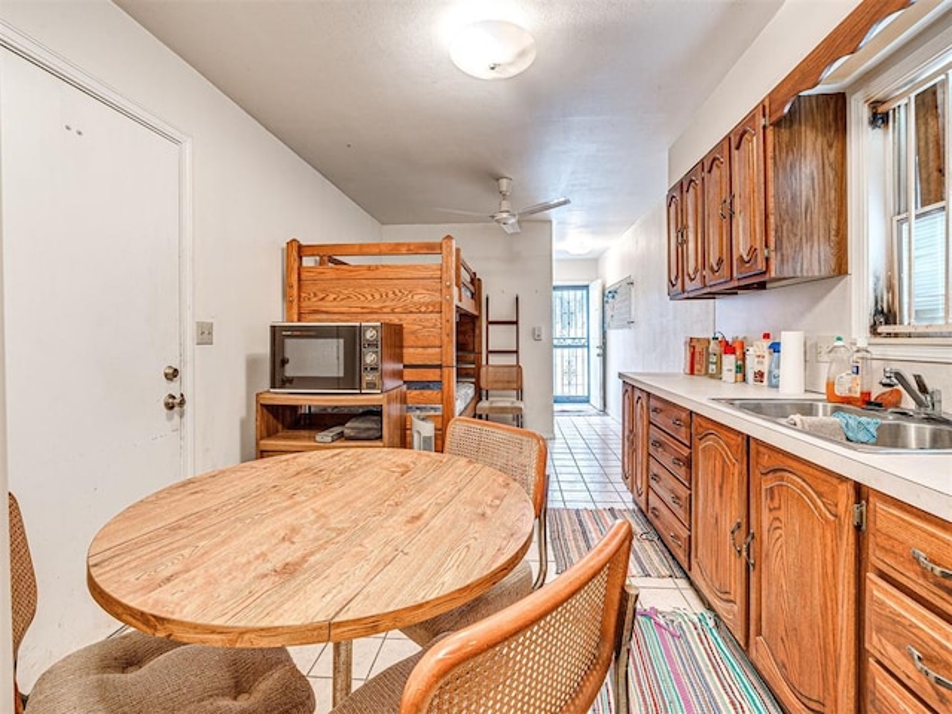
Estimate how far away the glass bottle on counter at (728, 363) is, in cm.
251.4
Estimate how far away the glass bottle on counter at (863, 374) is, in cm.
167.4
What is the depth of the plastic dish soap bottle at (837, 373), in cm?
174.0
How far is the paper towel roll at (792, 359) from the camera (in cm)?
199.8
